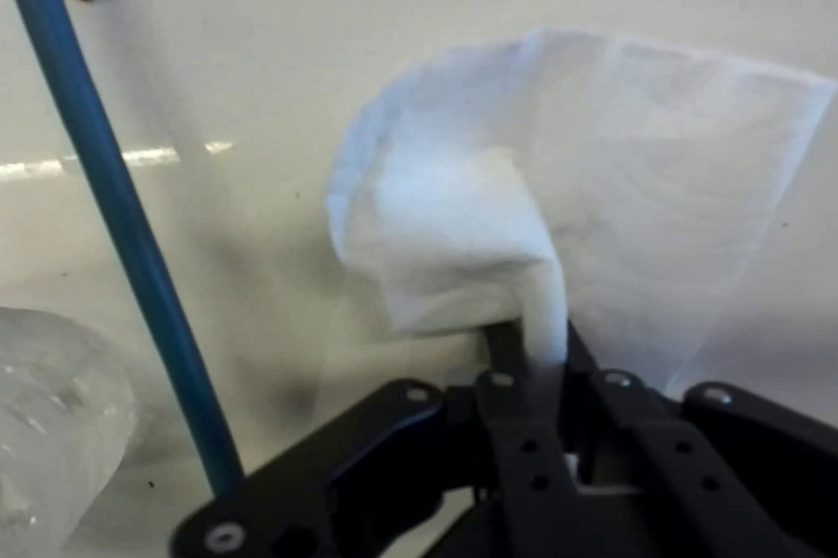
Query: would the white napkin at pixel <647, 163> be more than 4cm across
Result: Yes.
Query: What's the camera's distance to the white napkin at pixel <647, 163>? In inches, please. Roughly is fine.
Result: Approximately 6in.
